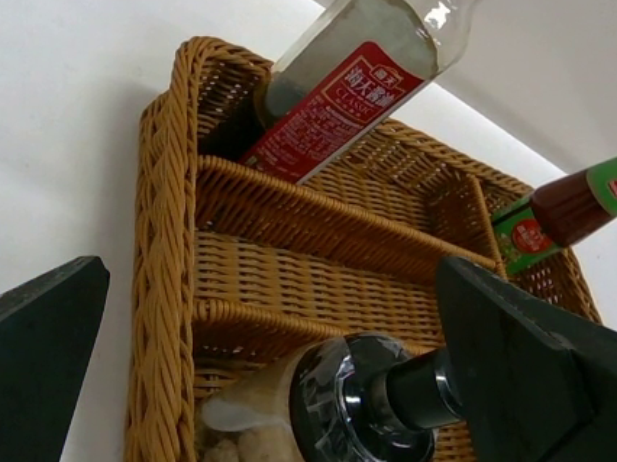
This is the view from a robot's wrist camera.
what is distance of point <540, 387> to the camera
0.091 m.
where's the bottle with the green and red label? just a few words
in the wicker basket
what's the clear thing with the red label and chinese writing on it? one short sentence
it's a bottle with a red label.
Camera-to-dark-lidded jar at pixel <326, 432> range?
0.197 m.
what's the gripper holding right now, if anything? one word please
nothing
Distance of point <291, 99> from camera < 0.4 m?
Yep.
